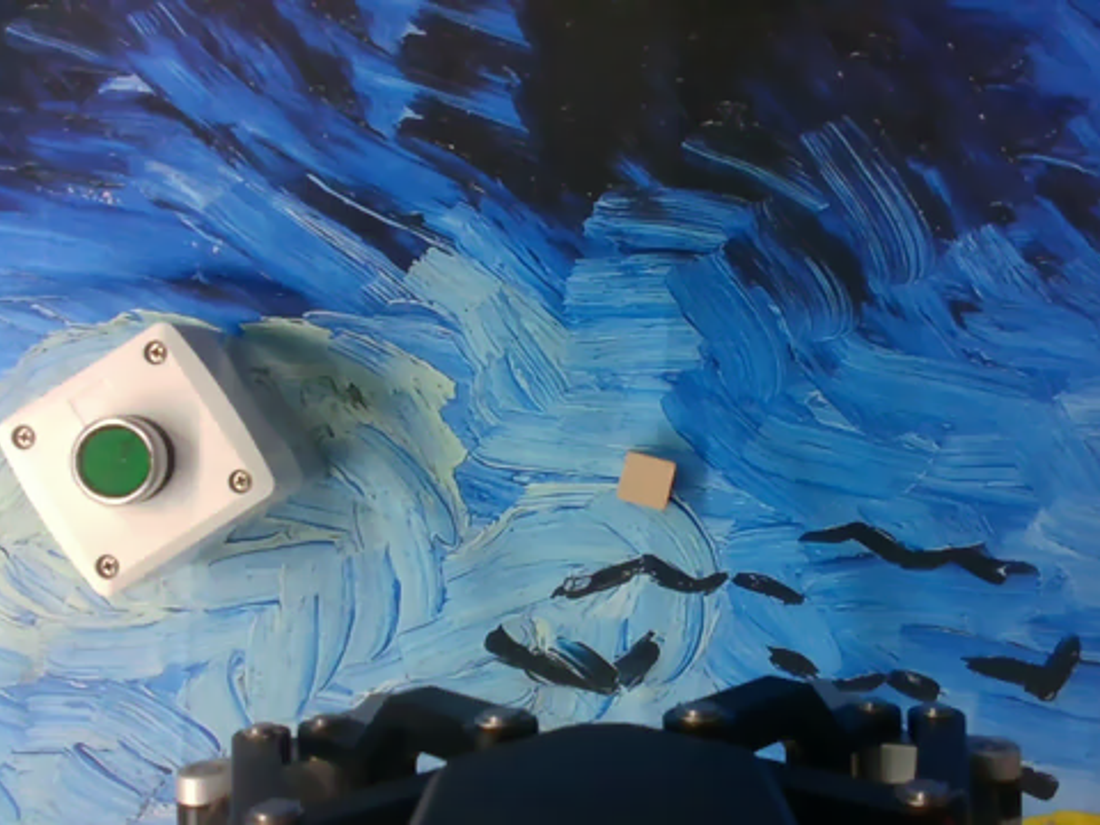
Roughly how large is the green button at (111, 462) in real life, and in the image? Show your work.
Real size ≈ 2.2 cm
Opposite edges: (81, 478), (147, 445)
Size in pixels = √((147 - 81)² + (478 - 445)²) = 74 px
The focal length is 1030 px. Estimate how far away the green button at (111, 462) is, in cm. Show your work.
Distance from the camera = focal length × real size / size in pixels = 1030 × 2.2 / 74 = 30.6 cm
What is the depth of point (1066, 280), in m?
0.42
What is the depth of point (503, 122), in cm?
41.1
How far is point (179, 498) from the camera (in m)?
0.34
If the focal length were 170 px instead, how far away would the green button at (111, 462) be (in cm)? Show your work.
Distance from the camera = focal length × real size / size in pixels = 170 × 2.2 / 74 = 5.1 cm
